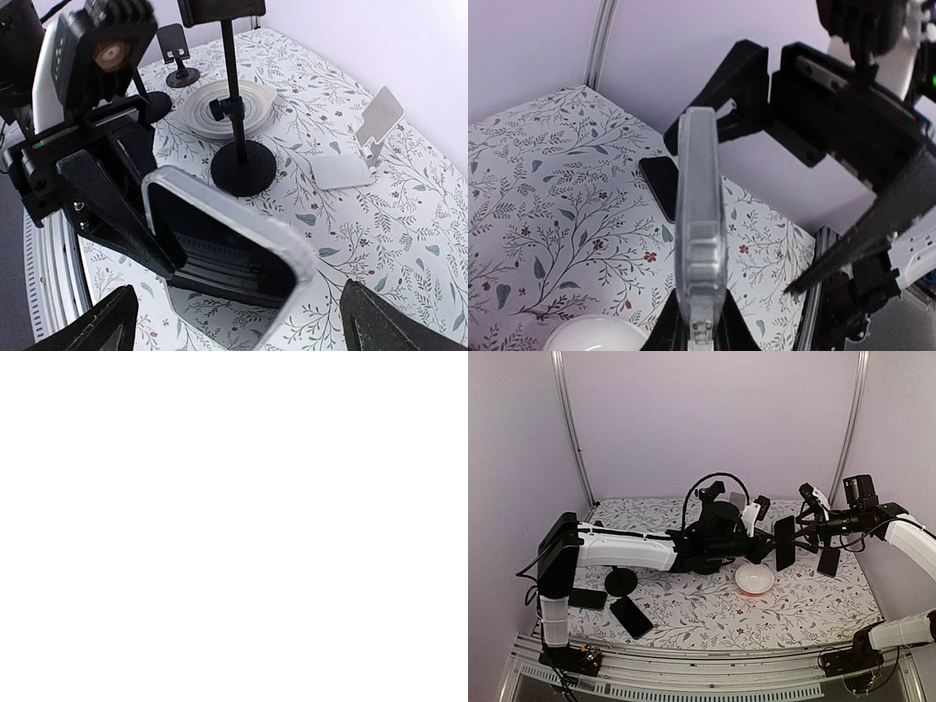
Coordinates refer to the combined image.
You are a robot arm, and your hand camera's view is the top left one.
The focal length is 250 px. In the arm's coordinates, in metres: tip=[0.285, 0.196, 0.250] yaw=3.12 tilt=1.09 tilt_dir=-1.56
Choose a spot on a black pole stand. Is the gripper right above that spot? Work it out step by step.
Black pole stand: at (241, 164)
Going straight down, the gripper lands at: (253, 325)
Error right in the image ~ -0.005 m
Error up in the image ~ 0.246 m
Image right, in the arm's axes = (cos(yaw), sin(yaw)) = (cos(3.12), sin(3.12)) = (-1.000, 0.022)
Image up, in the arm's axes = (-sin(yaw), cos(yaw)) = (-0.022, -1.000)
Move = error right * image right + error up * image up = -0.005 * (-1.000, 0.022) + 0.246 * (-0.022, -1.000) = (0.000, -0.246) m
New position = tip + move = (0.285, 0.196) + (0.000, -0.246) = (0.285, -0.050) m
Length of the move = sqrt(0.000**2 + (-0.246)**2) = 0.246 m
Lined up (within 0.02 m)? 0.246 >= 0.02, so no
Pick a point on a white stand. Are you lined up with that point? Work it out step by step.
White stand: at (380, 116)
Going straight down, the gripper lands at: (253, 325)
Error right in the image ~ 0.195 m
Error up in the image ~ 0.223 m
Image right, in the arm's axes = (cos(yaw), sin(yaw)) = (cos(3.12), sin(3.12)) = (-1.000, 0.022)
Image up, in the arm's axes = (-sin(yaw), cos(yaw)) = (-0.022, -1.000)
Move = error right * image right + error up * image up = 0.195 * (-1.000, 0.022) + 0.223 * (-0.022, -1.000) = (-0.200, -0.219) m
New position = tip + move = (0.285, 0.196) + (-0.200, -0.219) = (0.085, -0.023) m
Length of the move = sqrt((-0.200)**2 + (-0.219)**2) = 0.297 m
Lined up (within 0.02 m)? 0.297 >= 0.02, so no
